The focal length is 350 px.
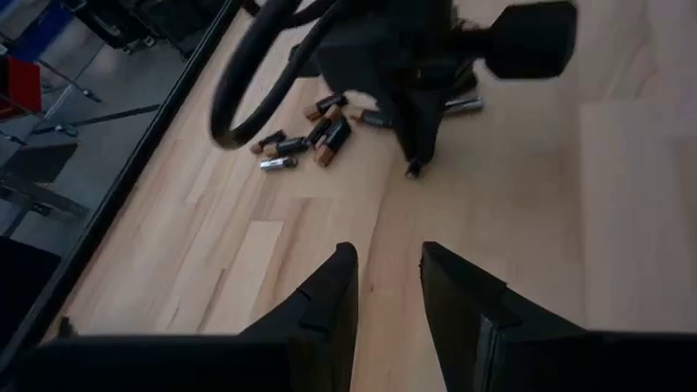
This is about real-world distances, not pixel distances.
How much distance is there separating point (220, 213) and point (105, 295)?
0.166 metres

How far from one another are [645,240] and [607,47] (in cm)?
15.9

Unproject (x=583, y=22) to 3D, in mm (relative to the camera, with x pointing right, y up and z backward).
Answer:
(191, 146, -287)

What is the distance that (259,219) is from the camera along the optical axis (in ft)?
1.122

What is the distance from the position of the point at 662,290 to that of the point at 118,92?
13.295 feet

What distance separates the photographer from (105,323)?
0.366 m

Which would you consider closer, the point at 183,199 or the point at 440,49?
the point at 440,49

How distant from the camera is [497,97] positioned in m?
0.287

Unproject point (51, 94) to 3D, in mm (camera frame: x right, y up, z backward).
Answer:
(-2854, 1002, -3324)

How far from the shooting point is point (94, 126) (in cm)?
312.8

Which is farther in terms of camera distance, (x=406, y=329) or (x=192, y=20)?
(x=192, y=20)

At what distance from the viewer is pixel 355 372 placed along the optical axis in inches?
8.95

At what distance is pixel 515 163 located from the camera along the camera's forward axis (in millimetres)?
251

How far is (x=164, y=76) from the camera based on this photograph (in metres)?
2.976

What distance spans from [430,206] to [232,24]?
56.0 cm

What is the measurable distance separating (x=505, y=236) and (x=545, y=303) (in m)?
0.046

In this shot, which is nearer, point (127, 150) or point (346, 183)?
point (346, 183)

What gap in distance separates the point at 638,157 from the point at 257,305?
0.289 meters

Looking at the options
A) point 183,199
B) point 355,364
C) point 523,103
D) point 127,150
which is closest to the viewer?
point 355,364

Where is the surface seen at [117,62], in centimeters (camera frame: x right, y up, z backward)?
(-253.3, 148.0, -377.6)

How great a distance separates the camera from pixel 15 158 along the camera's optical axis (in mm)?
3604

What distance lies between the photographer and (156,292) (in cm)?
35.5

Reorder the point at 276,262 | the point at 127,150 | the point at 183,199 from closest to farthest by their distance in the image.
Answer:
the point at 276,262, the point at 183,199, the point at 127,150
